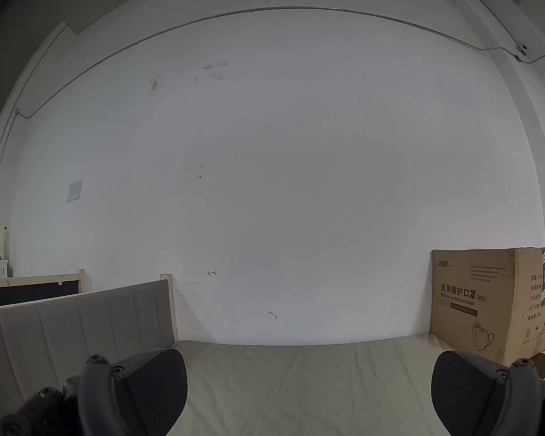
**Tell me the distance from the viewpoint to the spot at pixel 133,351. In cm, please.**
roughly 72.2 centimeters

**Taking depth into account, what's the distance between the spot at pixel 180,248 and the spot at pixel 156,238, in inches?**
roughly 7.3 inches

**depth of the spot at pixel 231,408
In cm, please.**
roughly 51.0 centimeters

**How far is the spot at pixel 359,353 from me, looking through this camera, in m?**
roughly 0.853 meters

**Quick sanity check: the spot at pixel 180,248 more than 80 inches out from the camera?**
nope

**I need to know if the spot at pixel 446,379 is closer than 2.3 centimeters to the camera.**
nope

